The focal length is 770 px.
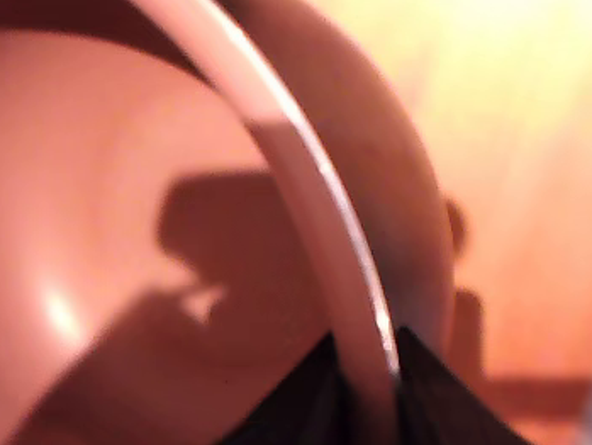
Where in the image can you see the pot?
(44, 211)

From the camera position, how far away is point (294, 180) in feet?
0.34

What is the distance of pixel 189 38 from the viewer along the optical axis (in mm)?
101

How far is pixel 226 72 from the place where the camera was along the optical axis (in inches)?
3.95

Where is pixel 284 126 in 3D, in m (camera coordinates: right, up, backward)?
(-0.002, 0.013, -0.100)

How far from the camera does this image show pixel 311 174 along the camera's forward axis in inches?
3.97

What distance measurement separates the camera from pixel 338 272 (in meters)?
0.10

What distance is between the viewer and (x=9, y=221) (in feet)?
0.71

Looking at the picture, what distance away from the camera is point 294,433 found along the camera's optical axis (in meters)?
0.10

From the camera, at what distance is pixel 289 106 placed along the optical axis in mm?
99

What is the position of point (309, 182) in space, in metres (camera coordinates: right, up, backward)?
(0.002, 0.005, -0.101)
